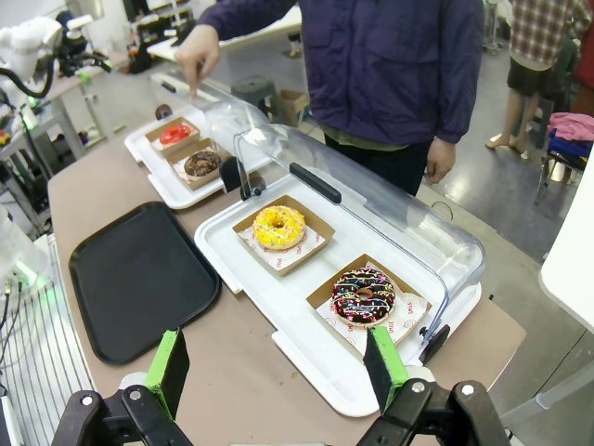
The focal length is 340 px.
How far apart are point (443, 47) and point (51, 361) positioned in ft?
3.552

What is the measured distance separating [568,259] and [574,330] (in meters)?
1.071

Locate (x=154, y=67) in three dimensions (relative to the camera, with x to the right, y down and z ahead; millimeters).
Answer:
(-1874, -2125, 3785)

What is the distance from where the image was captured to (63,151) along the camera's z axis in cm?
243.5

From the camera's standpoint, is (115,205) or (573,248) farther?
(115,205)

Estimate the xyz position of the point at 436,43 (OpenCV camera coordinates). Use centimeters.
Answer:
(25.6, -34.3, 51.7)

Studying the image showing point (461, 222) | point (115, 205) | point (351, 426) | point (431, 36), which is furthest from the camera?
point (461, 222)

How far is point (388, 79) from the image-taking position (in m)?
0.580

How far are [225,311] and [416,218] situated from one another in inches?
12.97

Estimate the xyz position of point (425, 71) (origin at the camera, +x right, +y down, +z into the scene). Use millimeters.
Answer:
(241, -298, 554)

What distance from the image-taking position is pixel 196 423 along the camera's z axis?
40.5 centimetres

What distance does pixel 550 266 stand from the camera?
0.508 metres

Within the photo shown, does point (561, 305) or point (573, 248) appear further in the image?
point (573, 248)

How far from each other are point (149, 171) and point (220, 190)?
0.242 metres

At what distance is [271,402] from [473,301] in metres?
0.338

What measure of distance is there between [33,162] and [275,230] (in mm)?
2601

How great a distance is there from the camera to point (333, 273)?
0.555 m

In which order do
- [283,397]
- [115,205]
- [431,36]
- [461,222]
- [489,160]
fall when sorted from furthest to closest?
[489,160] > [461,222] > [115,205] > [431,36] > [283,397]

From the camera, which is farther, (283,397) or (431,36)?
(431,36)

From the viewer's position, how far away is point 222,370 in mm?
460

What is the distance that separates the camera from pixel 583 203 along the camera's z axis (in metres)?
0.605

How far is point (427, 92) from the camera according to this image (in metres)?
0.586

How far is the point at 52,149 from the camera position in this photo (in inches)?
88.54
